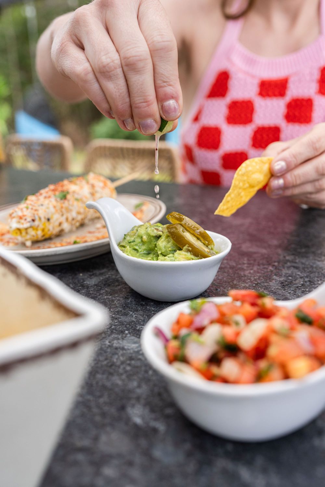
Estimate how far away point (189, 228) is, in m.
0.467
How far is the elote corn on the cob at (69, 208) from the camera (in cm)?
60.0
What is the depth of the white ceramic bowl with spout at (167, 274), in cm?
44.7
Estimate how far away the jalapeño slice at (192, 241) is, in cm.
45.1
